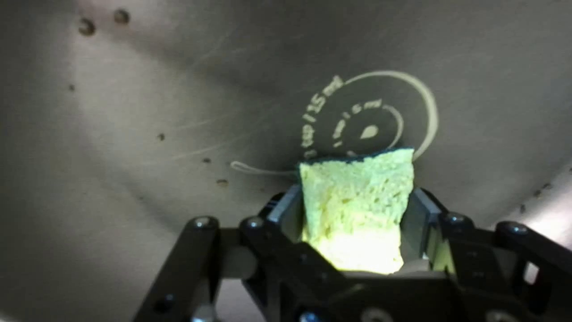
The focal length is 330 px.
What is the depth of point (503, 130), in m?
0.155
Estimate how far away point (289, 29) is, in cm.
11.7
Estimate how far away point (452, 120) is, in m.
0.149
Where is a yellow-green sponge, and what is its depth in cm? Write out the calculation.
Location: (359, 197)
Endpoints: (305, 215), (405, 210)
Apparent size = √((405 − 305)² + (215 − 210)²) = 100 px
Real size ≈ 4.6 cm
Depth = focal length × real size ÷ apparent size = 330 × 4.6 ÷ 100 = 15.2 cm
